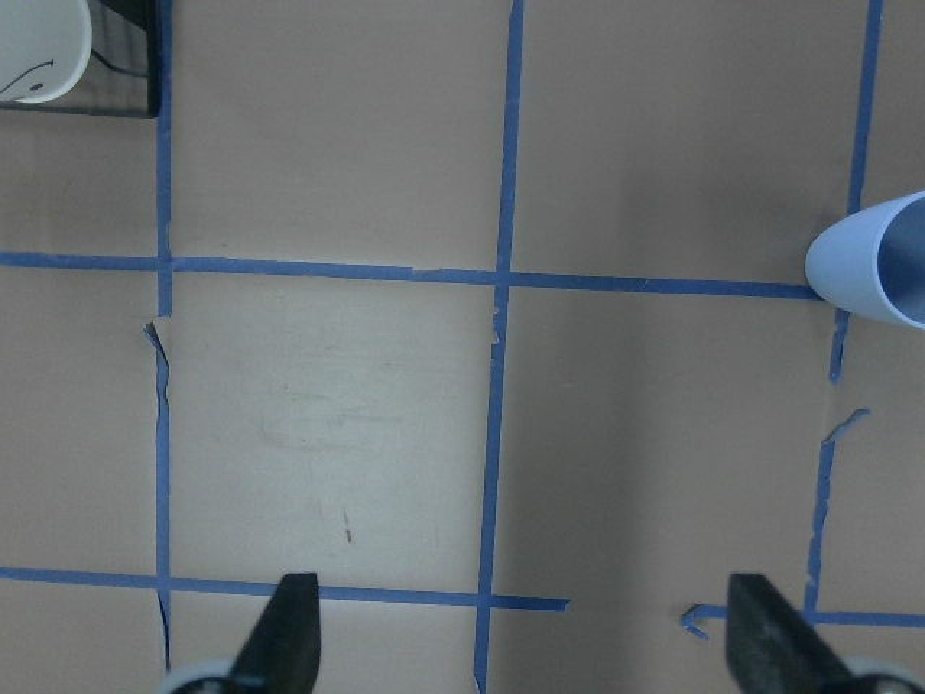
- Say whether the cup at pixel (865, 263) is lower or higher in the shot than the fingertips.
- Higher.
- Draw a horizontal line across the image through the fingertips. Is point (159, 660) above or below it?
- Below.
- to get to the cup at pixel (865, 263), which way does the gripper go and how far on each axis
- Right by 212 mm, then up by 81 mm, then forward by 232 mm.
